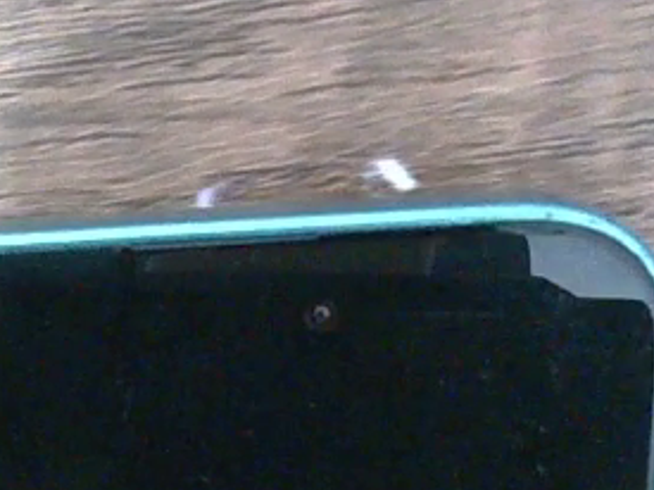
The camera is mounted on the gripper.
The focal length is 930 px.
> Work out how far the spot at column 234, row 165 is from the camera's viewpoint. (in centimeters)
9.0 centimeters
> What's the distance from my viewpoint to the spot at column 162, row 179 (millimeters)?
91 millimeters
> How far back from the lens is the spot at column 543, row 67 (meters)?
0.086 meters
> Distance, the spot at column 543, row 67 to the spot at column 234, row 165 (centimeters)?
2.9 centimeters
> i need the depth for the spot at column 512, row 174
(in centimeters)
8.8 centimeters
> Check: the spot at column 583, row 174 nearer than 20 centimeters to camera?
yes
